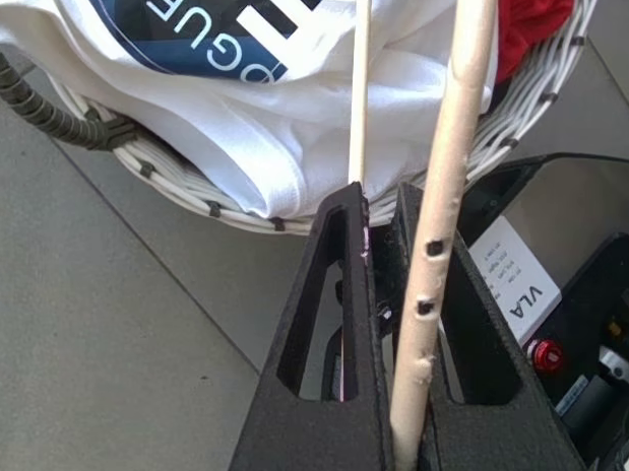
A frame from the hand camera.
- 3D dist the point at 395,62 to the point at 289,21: 3 inches
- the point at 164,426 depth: 27 inches
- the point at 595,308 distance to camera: 22 inches
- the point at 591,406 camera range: 22 inches
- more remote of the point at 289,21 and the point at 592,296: The point at 592,296
